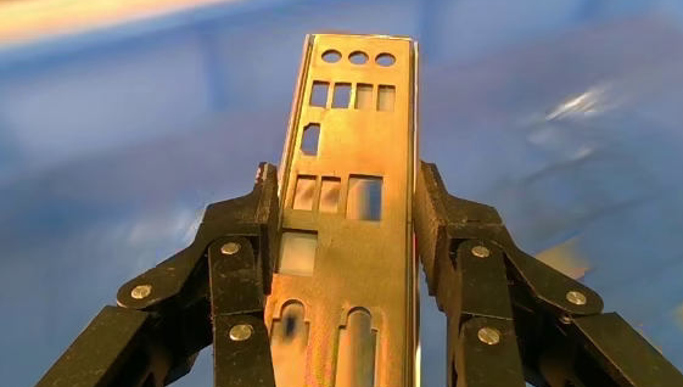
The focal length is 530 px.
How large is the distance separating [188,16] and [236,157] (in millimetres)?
86

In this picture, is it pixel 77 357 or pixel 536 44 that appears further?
pixel 536 44

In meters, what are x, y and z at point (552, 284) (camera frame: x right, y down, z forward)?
(0.045, 0.019, 0.116)

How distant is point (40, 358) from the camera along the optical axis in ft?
0.77

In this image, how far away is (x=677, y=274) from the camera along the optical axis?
258 millimetres

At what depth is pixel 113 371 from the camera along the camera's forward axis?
0.296ft

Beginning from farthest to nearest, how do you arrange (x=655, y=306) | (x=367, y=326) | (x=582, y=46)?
(x=582, y=46) → (x=655, y=306) → (x=367, y=326)

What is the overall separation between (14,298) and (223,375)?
0.721ft

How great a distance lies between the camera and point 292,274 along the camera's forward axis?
16.0 cm

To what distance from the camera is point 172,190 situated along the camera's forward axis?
0.984 feet

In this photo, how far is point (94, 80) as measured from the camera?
29.9 centimetres

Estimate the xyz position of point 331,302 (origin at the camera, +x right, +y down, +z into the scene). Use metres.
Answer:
(-0.003, 0.032, 0.155)

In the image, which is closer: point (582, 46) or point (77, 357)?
point (77, 357)

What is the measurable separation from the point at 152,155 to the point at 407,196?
0.660ft

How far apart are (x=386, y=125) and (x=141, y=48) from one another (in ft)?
0.58

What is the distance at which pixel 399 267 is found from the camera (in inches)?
6.35

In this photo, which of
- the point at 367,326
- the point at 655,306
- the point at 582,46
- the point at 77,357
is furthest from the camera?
the point at 582,46

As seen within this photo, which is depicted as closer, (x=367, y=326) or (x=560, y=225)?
(x=367, y=326)

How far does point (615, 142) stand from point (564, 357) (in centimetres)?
24.8

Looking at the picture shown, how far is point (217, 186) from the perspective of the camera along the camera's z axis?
301 millimetres

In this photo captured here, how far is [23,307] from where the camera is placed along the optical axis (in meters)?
0.25

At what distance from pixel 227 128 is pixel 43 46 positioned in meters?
0.11

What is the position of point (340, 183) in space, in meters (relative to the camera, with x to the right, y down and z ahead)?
(-0.001, -0.004, 0.178)
